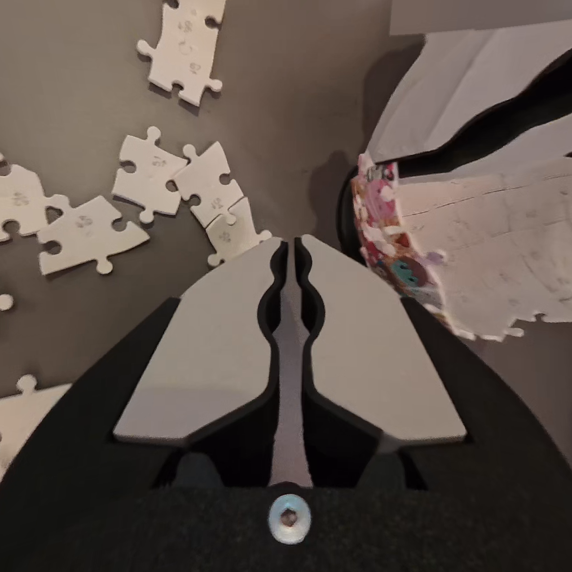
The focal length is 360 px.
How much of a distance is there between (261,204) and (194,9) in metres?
0.095

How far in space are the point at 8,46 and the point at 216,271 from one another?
0.129 meters

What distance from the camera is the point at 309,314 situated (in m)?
0.102

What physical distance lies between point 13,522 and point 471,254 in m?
0.208

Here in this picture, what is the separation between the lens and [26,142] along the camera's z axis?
14.2 cm

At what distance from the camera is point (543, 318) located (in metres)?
0.170

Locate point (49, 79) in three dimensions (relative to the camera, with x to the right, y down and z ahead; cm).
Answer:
(-9.5, -8.4, 14.4)

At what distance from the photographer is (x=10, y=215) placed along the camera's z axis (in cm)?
13.8

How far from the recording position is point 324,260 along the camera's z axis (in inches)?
4.33

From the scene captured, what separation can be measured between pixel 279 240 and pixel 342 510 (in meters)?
0.084

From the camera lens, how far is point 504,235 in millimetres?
194

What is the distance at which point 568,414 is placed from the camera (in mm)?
268

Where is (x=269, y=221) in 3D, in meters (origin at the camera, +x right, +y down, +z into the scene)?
(-0.008, -0.033, 0.180)

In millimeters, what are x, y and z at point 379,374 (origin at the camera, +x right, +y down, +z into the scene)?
(20, 18, 75)

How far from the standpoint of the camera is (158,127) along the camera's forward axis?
160 millimetres

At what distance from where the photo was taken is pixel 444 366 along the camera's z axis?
0.076 m
